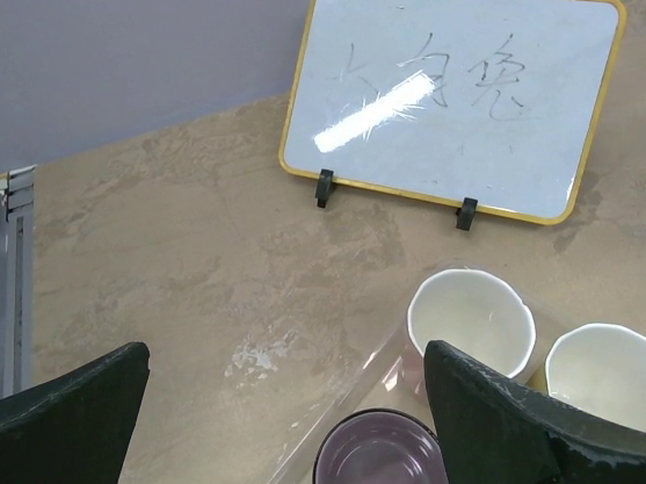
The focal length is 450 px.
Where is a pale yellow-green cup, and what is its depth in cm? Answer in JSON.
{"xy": [617, 377], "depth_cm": 31.0}
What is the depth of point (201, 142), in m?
0.565
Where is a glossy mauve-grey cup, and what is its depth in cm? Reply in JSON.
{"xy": [383, 482], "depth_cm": 30.5}
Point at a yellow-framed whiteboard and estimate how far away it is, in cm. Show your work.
Location: (455, 99)
Edge pixels: (295, 75), (596, 123)
Size in the image = √((596 - 295)² + (123 - 75)²) = 305 px
Actual size ≈ 29.8 cm
Depth = focal length × actual size / size in the image = 450 × 29.8 / 305 = 44.0 cm
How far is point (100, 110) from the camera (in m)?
0.555
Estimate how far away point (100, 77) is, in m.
0.522
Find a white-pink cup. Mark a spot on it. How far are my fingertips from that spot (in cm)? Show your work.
Where the fingertips would meet: at (284, 352), depth ≈ 14.8 cm
White-pink cup: at (473, 323), depth ≈ 33.9 cm
Forward = object depth - fingertip depth = 33.9 - 14.8 = 19.1 cm
Right of the fingertips ≈ 13.2 cm
Down from the fingertips ≈ 1.0 cm
Straight-line distance = √(forward² + right² + down²) = √(19.1² + 13.2² + 1.0²) = 23.2 cm
